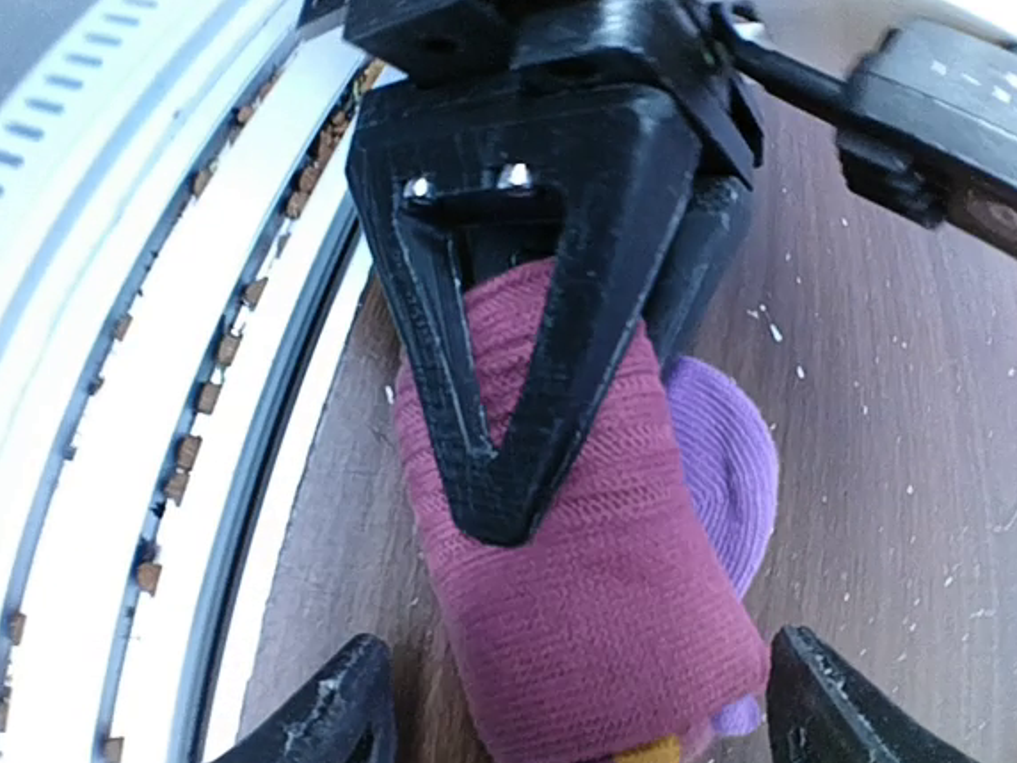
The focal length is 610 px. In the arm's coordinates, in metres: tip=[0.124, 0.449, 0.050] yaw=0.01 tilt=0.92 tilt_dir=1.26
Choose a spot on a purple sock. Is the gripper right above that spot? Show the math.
Purple sock: at (729, 456)
Going straight down, the gripper lands at: (583, 669)
Error right in the image ≈ 0.040 m
Error up in the image ≈ 0.044 m
Image right, in the arm's axes = (cos(yaw), sin(yaw)) = (cos(0.01), sin(0.01)) = (1.000, 0.010)
Image up, in the arm's axes = (-sin(yaw), cos(yaw)) = (-0.010, 1.000)
Move = error right × image right + error up × image up = 0.040 × (1.000, 0.010) + 0.044 × (-0.010, 1.000) = (0.040, 0.044) m
New position = tip + move = (0.124, 0.449) + (0.040, 0.044) = (0.164, 0.493) m
Distance to move = √(0.040² + 0.044²) = 0.059 m
Lined up (within 0.02 m)? 0.059 ≥ 0.02, so no
